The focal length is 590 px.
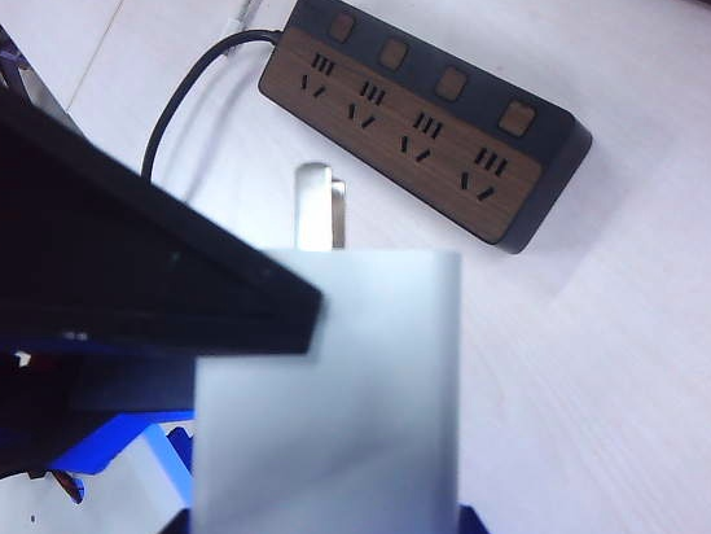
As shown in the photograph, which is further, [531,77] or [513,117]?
[531,77]

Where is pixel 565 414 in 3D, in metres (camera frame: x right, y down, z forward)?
(0.104, 0.073, 0.287)

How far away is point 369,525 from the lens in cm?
9.2

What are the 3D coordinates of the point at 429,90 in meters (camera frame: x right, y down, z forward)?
(0.038, -0.092, 0.307)

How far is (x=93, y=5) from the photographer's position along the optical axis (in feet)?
1.81

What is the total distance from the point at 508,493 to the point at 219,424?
0.25 m

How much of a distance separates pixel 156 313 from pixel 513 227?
0.23 metres

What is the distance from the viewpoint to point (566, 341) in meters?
0.29

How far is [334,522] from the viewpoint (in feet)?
0.30

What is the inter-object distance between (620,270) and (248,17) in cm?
31.8

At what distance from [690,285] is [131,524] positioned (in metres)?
0.42

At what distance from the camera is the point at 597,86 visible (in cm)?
29.3

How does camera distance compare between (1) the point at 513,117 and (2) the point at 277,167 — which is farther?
(2) the point at 277,167

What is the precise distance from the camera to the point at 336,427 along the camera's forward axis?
0.09 m

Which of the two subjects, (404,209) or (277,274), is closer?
(277,274)

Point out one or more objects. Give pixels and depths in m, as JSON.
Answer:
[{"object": "block", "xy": [328, 401], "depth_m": 0.093}, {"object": "strip", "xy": [425, 119], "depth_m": 0.307}]

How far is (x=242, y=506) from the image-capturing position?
0.09 metres

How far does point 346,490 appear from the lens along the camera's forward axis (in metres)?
0.09
